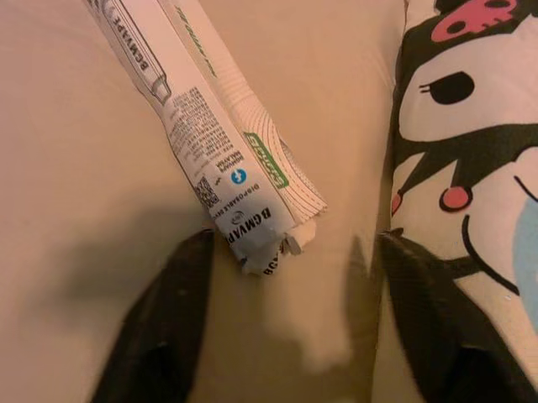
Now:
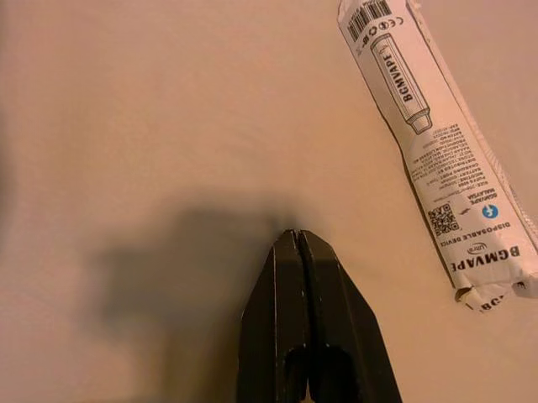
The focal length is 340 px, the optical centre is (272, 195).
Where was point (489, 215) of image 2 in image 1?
[238, 180]
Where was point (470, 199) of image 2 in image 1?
[219, 167]
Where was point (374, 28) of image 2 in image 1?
out of view
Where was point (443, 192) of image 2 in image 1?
[197, 165]
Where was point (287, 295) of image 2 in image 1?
on the gripper
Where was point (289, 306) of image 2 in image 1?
on the gripper
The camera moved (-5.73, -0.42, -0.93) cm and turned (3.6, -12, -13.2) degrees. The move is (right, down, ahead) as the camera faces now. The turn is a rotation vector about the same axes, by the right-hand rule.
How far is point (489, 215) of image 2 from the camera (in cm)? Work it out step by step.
In image 1: (238, 180)
Lens distortion: small
With the camera's turn undone = (238, 180) rotated by (-3.6, 12, 13.2) degrees = (311, 202)
Parallax in x = 311 − 489 = -178 px
Pixels from centre = 311 − 272 = 39 px
Depth = (focal length × move right − pixels from centre × move ahead) / parallax = (340 × (-5.73) − 39 × (-0.93)) / (-178) = (-1948.2 − (-36.27)) / (-178) = -1911.93 / (-178) = 10.7 cm
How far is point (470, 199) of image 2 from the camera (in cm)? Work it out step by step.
In image 1: (219, 167)
Lens distortion: small
With the camera's turn undone = (219, 167) rotated by (-3.6, 12, 13.2) degrees = (295, 185)
Parallax in x = 295 − 470 = -175 px
Pixels from centre = 295 − 272 = 23 px
Depth = (focal length × move right − pixels from centre × move ahead) / parallax = (340 × (-5.73) − 23 × (-0.93)) / (-175) = (-1948.2 − (-21.39)) / (-175) = -1926.81 / (-175) = 11.0 cm
